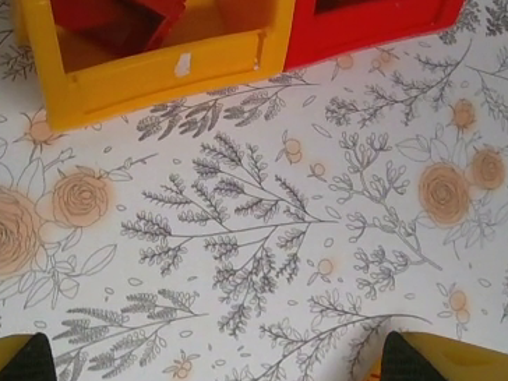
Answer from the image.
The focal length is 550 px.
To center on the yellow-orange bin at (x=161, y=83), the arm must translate left.
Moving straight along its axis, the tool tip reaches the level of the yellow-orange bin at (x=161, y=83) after 17.1 centimetres.
